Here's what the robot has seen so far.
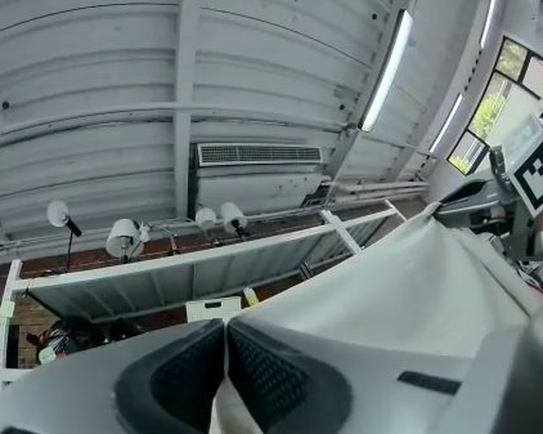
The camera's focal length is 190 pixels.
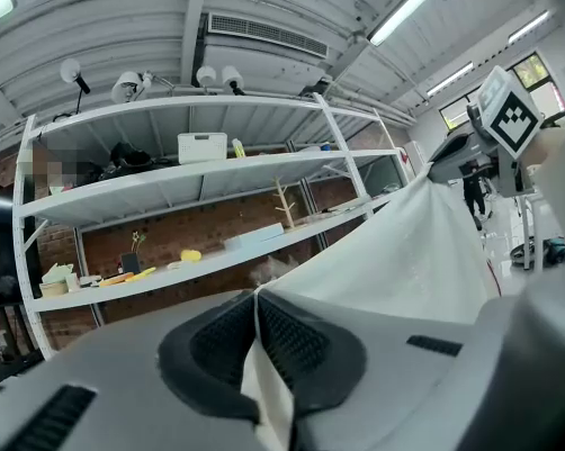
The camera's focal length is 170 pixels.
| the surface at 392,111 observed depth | 2.77 m |
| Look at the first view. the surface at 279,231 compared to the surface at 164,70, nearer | the surface at 164,70 |
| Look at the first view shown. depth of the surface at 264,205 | 1.96 m |
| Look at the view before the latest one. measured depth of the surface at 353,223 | 1.49 m |
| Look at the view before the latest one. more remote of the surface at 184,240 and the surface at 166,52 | the surface at 184,240 |
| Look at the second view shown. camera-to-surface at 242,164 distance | 0.74 m |
